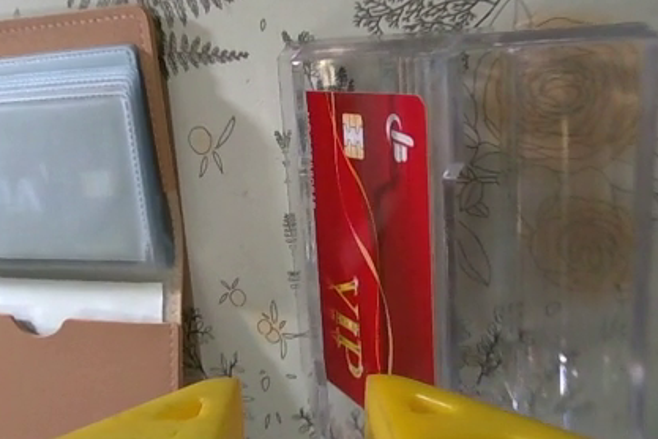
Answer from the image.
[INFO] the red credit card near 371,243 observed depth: 15 centimeters
